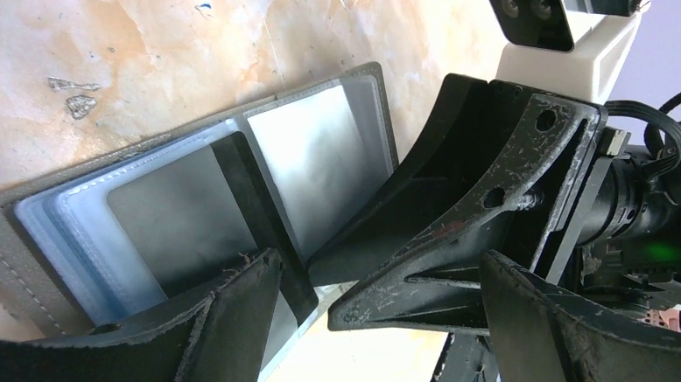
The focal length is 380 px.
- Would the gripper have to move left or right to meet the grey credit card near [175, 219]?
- Left.
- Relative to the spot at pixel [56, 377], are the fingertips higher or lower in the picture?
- Higher.
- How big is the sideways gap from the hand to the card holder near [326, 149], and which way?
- 24 millimetres left.
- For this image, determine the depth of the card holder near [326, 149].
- 180 millimetres.
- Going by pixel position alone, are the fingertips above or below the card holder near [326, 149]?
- Below.
